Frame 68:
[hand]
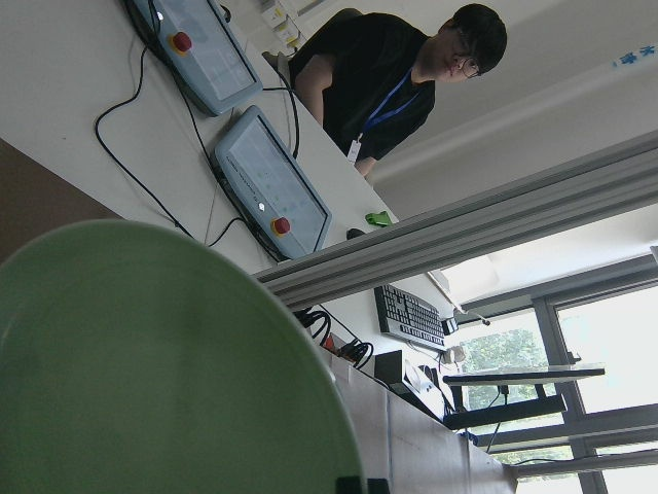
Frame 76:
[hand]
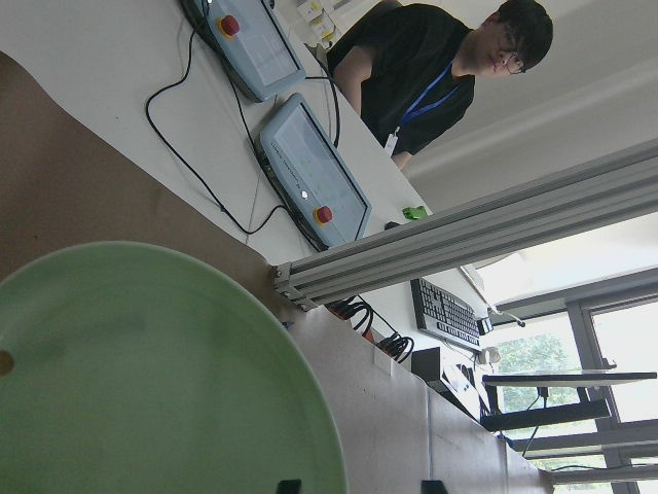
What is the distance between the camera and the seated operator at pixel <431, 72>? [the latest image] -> Close to 144.8cm.
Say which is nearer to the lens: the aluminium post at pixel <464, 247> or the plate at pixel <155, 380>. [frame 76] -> I'd say the plate.
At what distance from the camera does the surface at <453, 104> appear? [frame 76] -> It's 157.5cm away.
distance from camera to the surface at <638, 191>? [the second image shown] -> The surface at <638, 191> sits about 39.2cm away.
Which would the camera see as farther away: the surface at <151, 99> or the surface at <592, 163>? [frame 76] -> The surface at <151, 99> is farther.
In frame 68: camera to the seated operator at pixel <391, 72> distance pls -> Roughly 146.3cm from the viewpoint.
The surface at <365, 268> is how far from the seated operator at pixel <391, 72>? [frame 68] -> Around 112.2cm, point to point.
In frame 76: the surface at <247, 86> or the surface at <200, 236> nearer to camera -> The surface at <200, 236> is the nearer one.
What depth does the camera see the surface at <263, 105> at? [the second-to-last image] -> Depth: 101.4cm.
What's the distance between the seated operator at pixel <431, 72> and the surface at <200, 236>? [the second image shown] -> It comes to 118.0cm.
